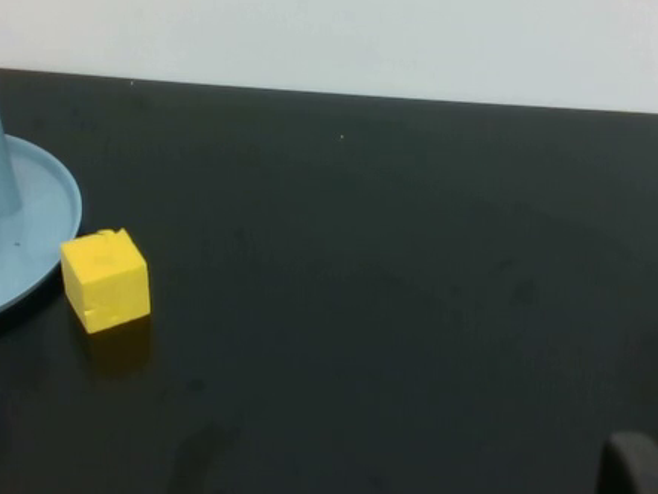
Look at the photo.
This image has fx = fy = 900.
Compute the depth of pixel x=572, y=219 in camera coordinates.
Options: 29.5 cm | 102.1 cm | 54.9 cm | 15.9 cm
54.9 cm
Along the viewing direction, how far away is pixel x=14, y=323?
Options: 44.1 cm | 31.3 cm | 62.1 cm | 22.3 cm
44.1 cm
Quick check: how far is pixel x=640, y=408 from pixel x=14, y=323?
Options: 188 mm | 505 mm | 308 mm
308 mm
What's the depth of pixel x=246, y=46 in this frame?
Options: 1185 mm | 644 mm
644 mm
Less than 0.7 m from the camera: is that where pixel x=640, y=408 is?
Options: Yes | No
Yes
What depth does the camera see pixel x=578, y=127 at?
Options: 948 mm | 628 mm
628 mm
